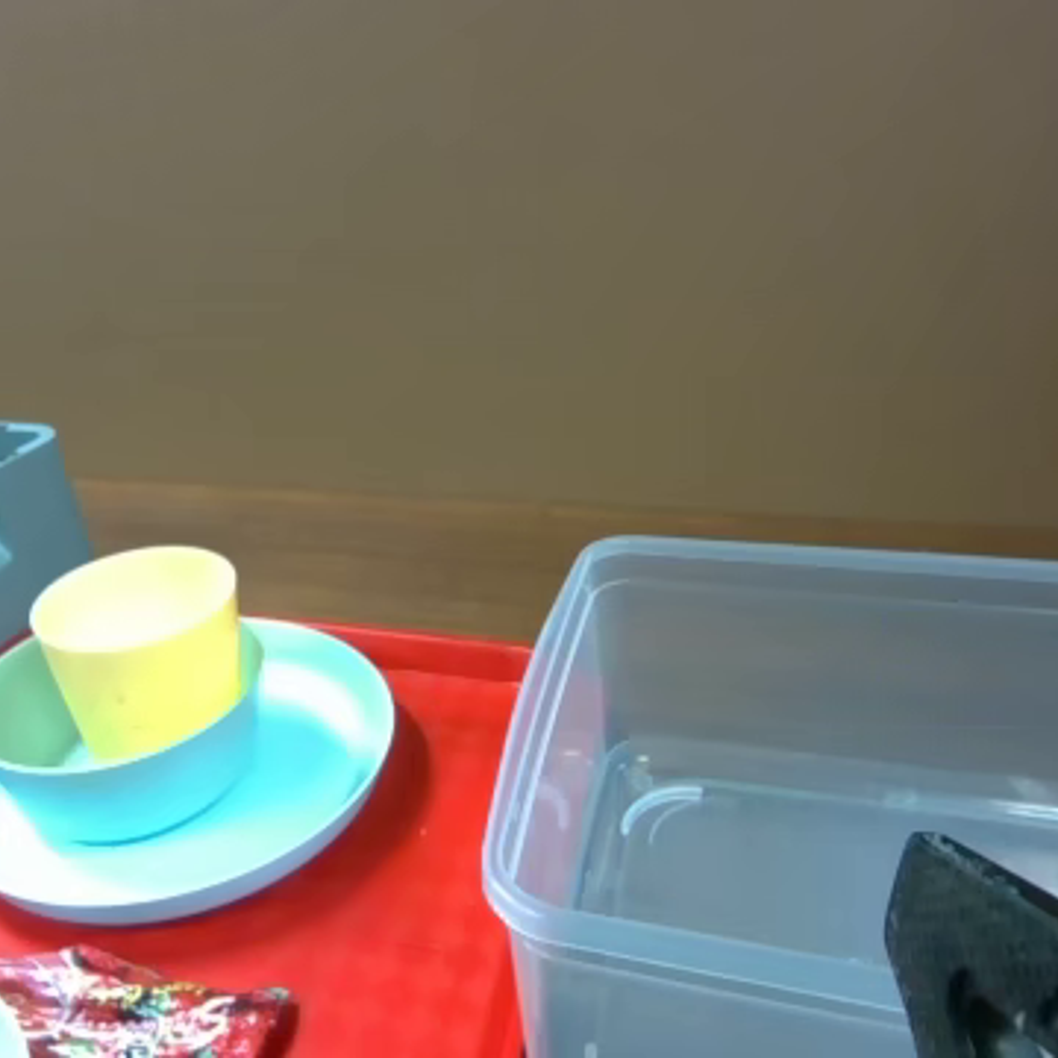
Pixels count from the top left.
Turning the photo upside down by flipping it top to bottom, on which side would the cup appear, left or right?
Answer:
left
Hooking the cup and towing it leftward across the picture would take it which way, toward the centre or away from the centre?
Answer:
away from the centre
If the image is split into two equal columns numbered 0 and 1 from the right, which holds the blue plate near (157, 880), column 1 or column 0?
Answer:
column 1
